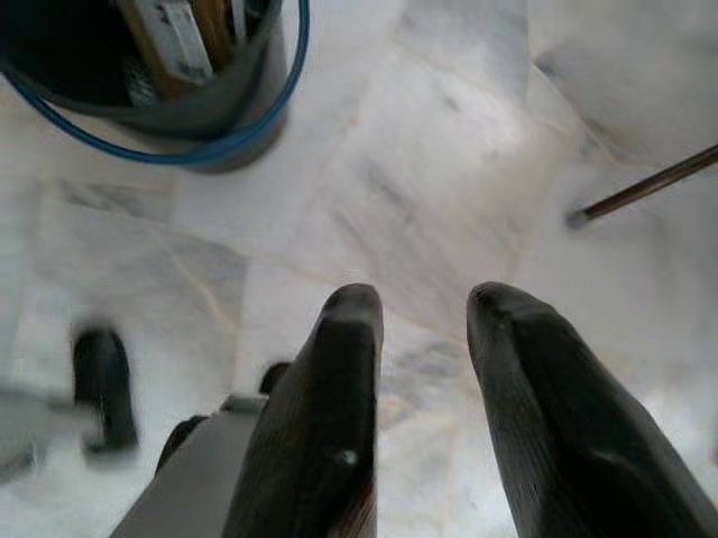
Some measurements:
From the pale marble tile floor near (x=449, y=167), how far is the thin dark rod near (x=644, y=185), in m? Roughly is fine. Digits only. 0.27
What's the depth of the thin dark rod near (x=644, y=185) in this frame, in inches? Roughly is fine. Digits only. 25
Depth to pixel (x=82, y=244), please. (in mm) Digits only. 672
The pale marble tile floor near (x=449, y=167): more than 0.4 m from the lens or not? yes
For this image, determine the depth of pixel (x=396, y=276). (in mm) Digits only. 701
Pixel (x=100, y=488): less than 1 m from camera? yes
